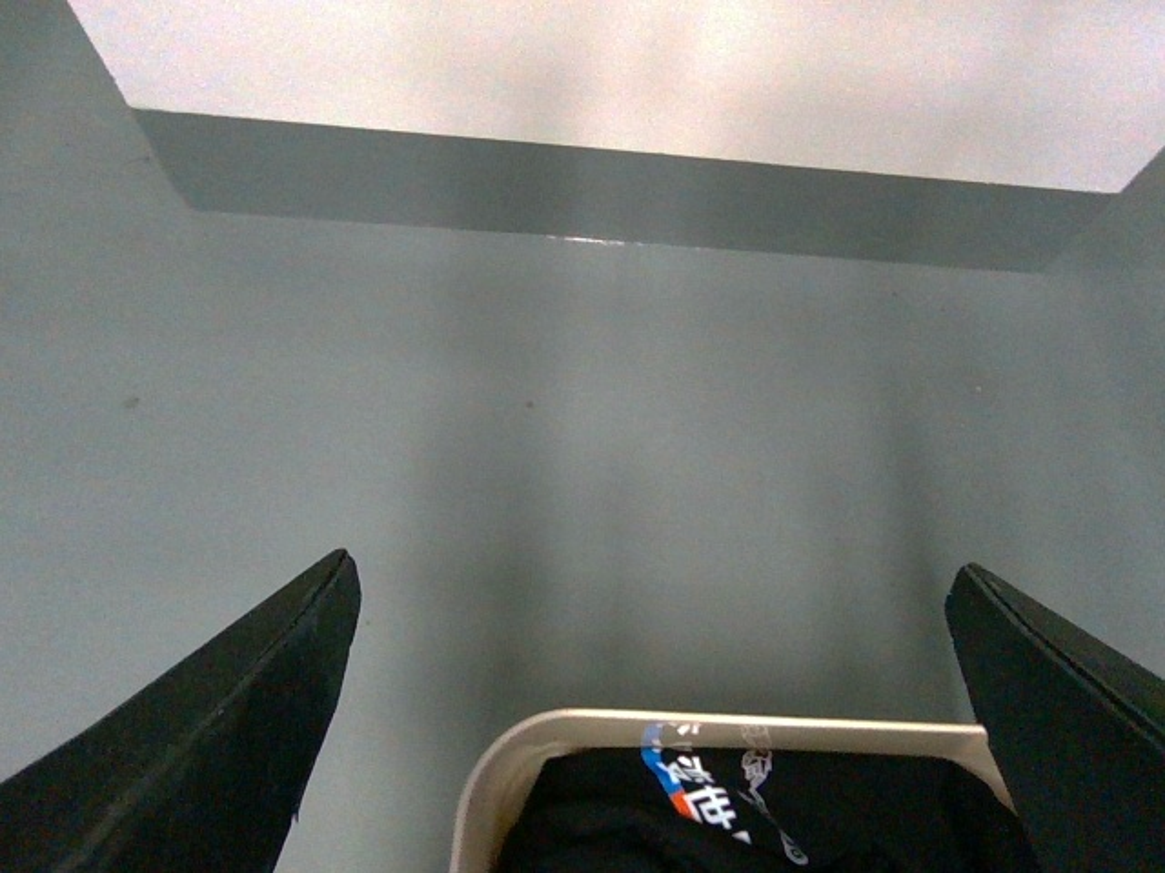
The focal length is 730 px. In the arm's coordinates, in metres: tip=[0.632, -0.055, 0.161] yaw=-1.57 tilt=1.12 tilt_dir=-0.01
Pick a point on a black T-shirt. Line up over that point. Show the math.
Black T-shirt: at (765, 819)
Spot straight below the gripper: (560, 850)
Error right in the image ≈ 0.125 m
Error up in the image ≈ 0.020 m
Image right, in the arm's axes = (cos(yaw), sin(yaw)) = (cos(-1.57), sin(-1.57)) = (0.001, -1.000)
Image up, in the arm's axes = (-sin(yaw), cos(yaw)) = (1.000, 0.001)
Move = error right * image right + error up * image up = 0.125 * (0.001, -1.000) + 0.020 * (1.000, 0.001) = (0.020, -0.125) m
Goal = tip + move = (0.632, -0.055) + (0.020, -0.125) = (0.652, -0.180) m
Length of the move = sqrt(0.020^2 + (-0.125)^2) = 0.127 m
Lined up to begin with (within 0.02 m)? 0.127 >= 0.02, so no
